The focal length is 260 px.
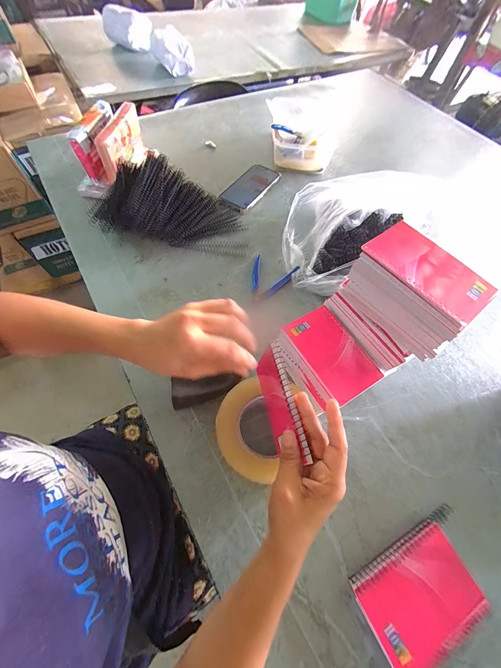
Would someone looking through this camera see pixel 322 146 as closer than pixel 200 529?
No

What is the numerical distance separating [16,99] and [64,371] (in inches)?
47.60

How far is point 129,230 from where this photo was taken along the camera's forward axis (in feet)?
1.691

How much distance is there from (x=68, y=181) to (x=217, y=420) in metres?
0.667

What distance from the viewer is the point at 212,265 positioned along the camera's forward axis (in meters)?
0.518

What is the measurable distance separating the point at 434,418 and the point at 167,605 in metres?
0.476

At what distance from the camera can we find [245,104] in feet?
2.768

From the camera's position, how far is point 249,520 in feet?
1.078

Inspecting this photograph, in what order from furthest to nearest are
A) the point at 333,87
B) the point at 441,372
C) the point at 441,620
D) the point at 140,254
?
the point at 333,87
the point at 140,254
the point at 441,372
the point at 441,620

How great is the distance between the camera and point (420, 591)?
288 millimetres

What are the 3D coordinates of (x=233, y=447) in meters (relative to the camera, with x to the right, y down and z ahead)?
(-0.022, 0.142, 0.325)

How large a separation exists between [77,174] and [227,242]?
16.19 inches

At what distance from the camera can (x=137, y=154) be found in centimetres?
61.3

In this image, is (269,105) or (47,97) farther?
(47,97)

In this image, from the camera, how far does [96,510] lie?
28.5cm

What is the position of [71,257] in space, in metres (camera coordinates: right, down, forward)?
(-0.926, -0.394, 1.345)

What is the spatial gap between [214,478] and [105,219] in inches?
20.22

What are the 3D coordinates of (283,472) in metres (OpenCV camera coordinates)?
(0.031, 0.127, 0.238)

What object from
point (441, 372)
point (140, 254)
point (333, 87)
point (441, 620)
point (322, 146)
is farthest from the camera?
point (333, 87)

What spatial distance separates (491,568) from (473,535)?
3.5cm

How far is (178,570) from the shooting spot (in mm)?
404

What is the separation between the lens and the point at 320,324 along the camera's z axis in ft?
1.248

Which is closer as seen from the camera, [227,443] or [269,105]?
[227,443]
